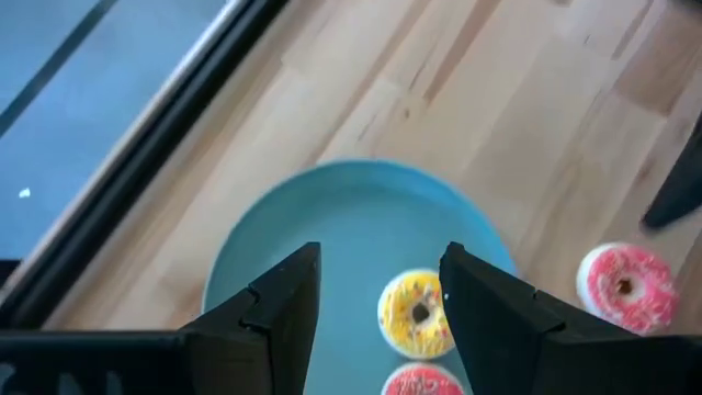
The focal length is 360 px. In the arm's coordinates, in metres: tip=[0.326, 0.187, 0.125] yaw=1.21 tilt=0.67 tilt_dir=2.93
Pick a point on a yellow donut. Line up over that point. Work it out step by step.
Yellow donut: at (417, 313)
Going straight down, the gripper lands at: (393, 287)
Error right in the picture ≈ 0.013 m
Error up in the picture ≈ -0.013 m
Picture right, in the arm's axes = (cos(yaw), sin(yaw)) = (cos(1.21), sin(1.21)) = (0.353, 0.936)
Picture up, in the arm's axes = (-sin(yaw), cos(yaw)) = (-0.936, 0.353)
Move = error right × picture right + error up × picture up = 0.013 × (0.353, 0.936) + (-0.013) × (-0.936, 0.353) = (0.017, 0.008) m
New position = tip + move = (0.326, 0.187) + (0.017, 0.008) = (0.343, 0.195) m
Distance to move = √(0.017² + 0.008²) = 0.019 m
Lined up before moving (within 0.02 m)? 0.019 < 0.02, so yes
